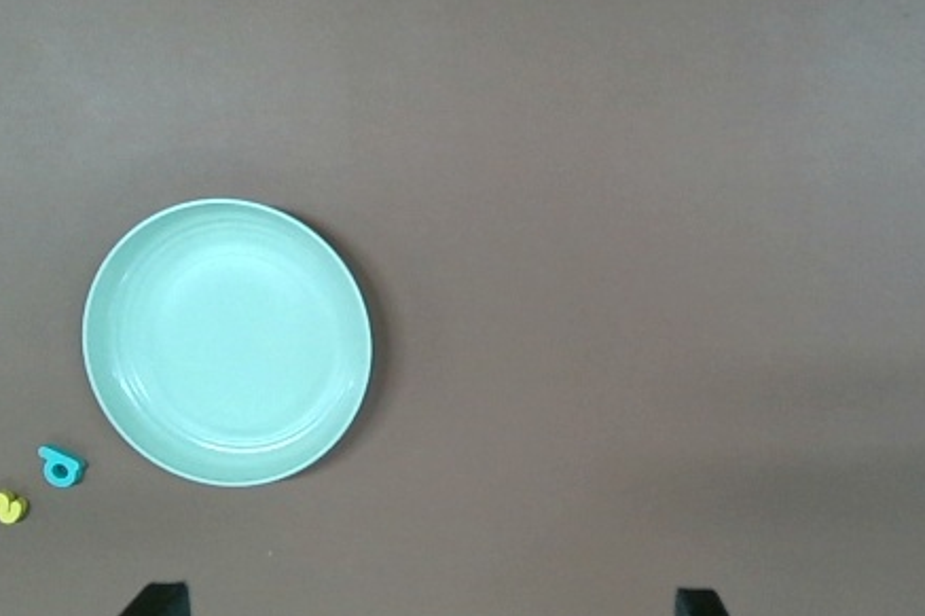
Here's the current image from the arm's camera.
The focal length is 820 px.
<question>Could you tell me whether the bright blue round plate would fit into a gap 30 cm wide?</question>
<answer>yep</answer>
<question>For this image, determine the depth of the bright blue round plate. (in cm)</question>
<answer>approx. 57.4 cm</answer>
